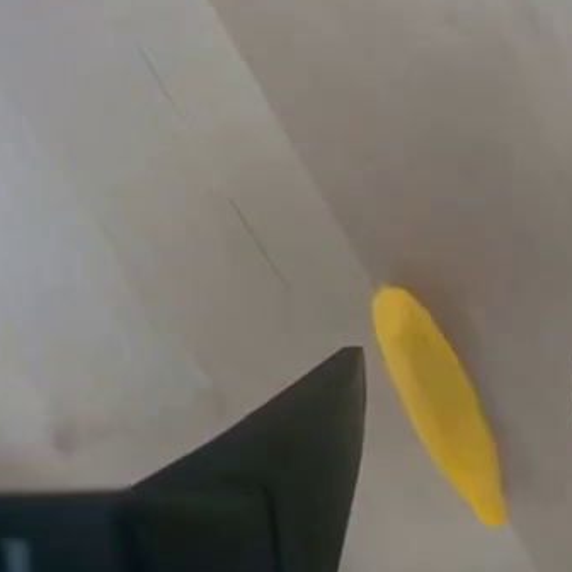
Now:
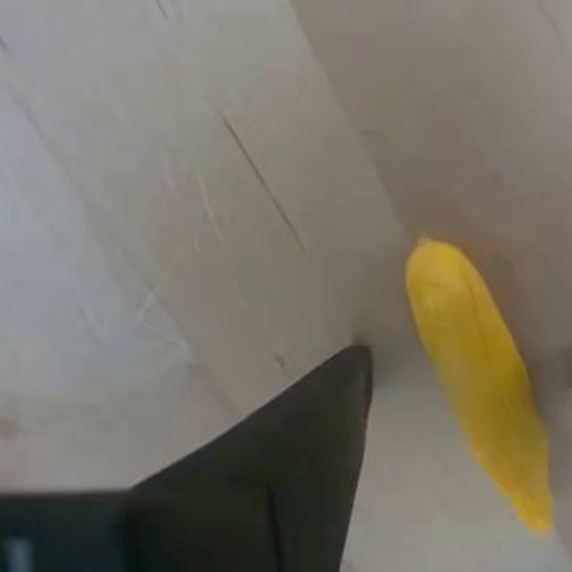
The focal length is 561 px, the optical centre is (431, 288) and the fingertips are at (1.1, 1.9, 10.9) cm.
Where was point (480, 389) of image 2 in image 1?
[434, 404]
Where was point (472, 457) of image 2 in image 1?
[432, 464]
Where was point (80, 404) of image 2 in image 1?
[119, 424]
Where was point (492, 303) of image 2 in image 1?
[441, 335]
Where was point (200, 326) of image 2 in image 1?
[215, 360]
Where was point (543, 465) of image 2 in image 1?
[495, 471]
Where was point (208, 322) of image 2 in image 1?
[222, 357]
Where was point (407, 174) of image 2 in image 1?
[371, 233]
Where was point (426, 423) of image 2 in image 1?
[393, 433]
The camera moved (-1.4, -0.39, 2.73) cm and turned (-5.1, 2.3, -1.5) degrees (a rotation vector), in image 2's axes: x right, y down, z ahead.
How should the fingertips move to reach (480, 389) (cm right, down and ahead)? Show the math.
In image 1: (434, 404)
Lens distortion: small
Corrected for the turn = (434, 404) rotated by (5.1, -2.3, 1.5) degrees = (409, 353)
Shift in x = 409 - 480 = -71 px
Pixels from centre = 409 - 431 = -22 px
Depth = (focal length · move right - pixels from centre · move ahead) / shift = (561 · (-1.4) - (-22) · 2.73) / (-71) = (-785.4 - (-60.06)) / (-71) = -725.34 / (-71) = 10.2 cm
Right of the camera = (x - centre x) · depth / focal length = (480 - 431) · 10.2 / 561 = 0.9 cm
Down from the camera = (y - centre y) · depth / focal length = (389 - 288) · 10.2 / 561 = 1.8 cm
Offset = (right, down, depth) - fingertips = (0.9, 1.8, 10.2) - (1.1, 1.9, 10.9) = (-0.2, -0.1, -0.7) cm
Would the fingertips close on that exact spot? yes
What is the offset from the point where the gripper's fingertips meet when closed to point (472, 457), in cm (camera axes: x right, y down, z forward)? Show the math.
In image 1: (432, 464)
Lens distortion: small
Corrected for the turn = (432, 464) rotated by (5.1, -2.3, 1.5) degrees = (406, 410)
Shift in x = 406 - 472 = -66 px
Pixels from centre = 406 - 431 = -25 px
Depth = (focal length · move right - pixels from centre · move ahead) / shift = (561 · (-1.4) - (-25) · 2.73) / (-66) = (-785.4 - (-68.25)) / (-66) = -717.15 / (-66) = 10.9 cm
Right of the camera = (x - centre x) · depth / focal length = (472 - 431) · 10.9 / 561 = 0.8 cm
Down from the camera = (y - centre y) · depth / focal length = (457 - 288) · 10.9 / 561 = 3.3 cm
Offset = (right, down, depth) - fingertips = (0.8, 3.3, 10.9) - (1.1, 1.9, 10.9) = (-0.3, 1.4, 0.0) cm
Would the fingertips close on that exact spot? maybe
